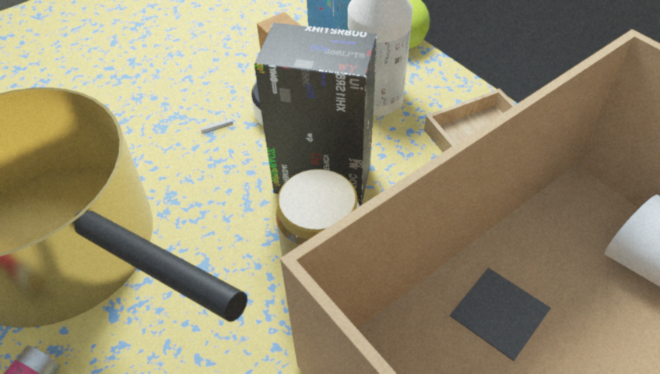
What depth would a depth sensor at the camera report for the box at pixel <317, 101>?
Roughly 502 millimeters
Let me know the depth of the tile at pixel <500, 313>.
Roughly 518 millimeters
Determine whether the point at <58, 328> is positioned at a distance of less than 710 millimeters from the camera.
Yep
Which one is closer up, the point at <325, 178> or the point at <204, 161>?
The point at <325, 178>
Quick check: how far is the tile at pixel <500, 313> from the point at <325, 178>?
Roughly 199 millimeters
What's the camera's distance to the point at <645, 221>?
Roughly 501 millimeters
